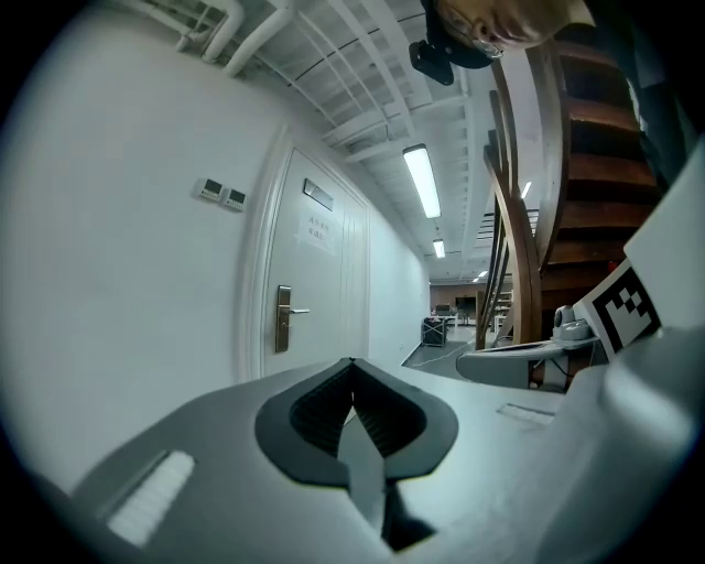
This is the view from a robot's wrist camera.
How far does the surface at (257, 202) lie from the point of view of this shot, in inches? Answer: 25.7 in
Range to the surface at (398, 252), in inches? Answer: 92.3 in
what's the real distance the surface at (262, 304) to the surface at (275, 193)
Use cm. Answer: 54.4 cm
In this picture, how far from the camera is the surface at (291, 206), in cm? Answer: 82.6 cm
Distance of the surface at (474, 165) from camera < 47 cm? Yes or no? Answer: No
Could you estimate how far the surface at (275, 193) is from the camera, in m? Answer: 0.733 m
